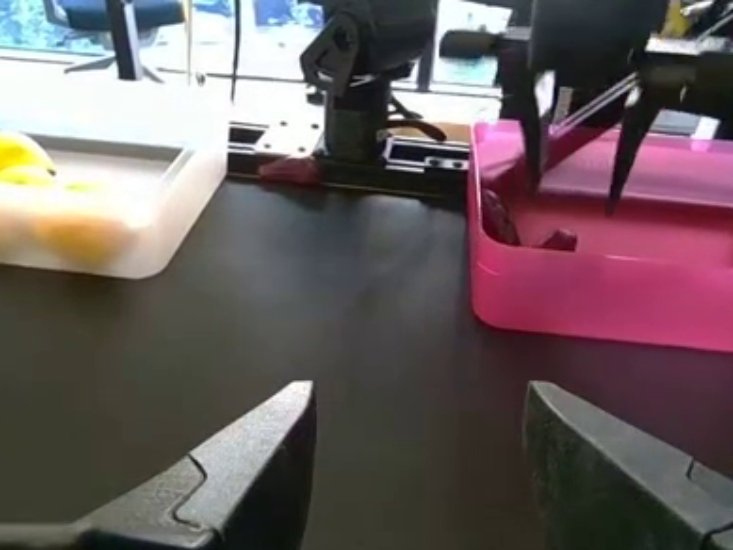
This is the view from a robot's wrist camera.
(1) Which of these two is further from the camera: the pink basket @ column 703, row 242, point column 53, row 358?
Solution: The pink basket @ column 703, row 242.
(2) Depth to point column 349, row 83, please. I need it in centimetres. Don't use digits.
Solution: Fifty centimetres.
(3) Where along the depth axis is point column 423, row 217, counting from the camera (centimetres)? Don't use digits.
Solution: Fifty centimetres.
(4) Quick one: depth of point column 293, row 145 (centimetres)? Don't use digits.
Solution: Fifty-five centimetres.
